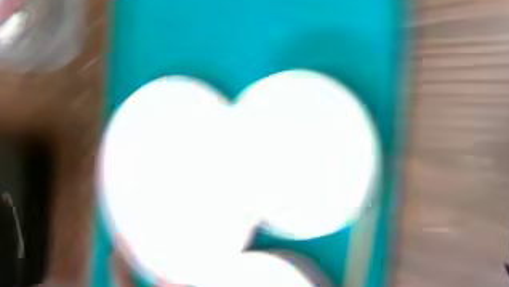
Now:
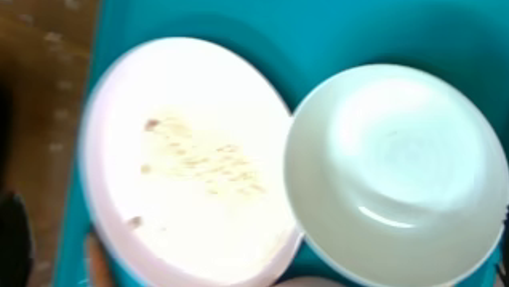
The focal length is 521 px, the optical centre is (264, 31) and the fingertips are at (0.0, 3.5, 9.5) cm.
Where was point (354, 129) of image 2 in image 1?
[276, 114]
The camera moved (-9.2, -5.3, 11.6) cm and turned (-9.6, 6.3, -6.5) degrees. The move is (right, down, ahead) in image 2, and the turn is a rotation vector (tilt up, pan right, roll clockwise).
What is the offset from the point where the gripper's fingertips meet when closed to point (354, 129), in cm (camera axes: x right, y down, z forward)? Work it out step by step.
Same point in image 1: (276, 114)
Lens distortion: small
Without the rotation = (276, 114) rotated by (9.6, -6.3, 6.5) degrees = (214, 24)
Parallax in x = 214 - 354 = -140 px
Pixels from centre = 214 - 264 = -50 px
Depth = (focal length × move right - pixels from centre × move ahead) / parallax = (521 × (-9.2) - (-50) × 11.6) / (-140) = (-4793.2 - (-580)) / (-140) = -4213.2 / (-140) = 30.1 cm
Right of the camera = (x - centre x) × depth / focal length = (354 - 264) × 30.1 / 521 = 5.2 cm
Down from the camera = (y - centre y) × depth / focal length = (129 - 31) × 30.1 / 521 = 5.7 cm
Offset = (right, down, depth) - fingertips = (5.2, 5.7, 30.1) - (0.0, 3.5, 9.5) = (5.2, 2.2, 20.6) cm
Between the fingers? no
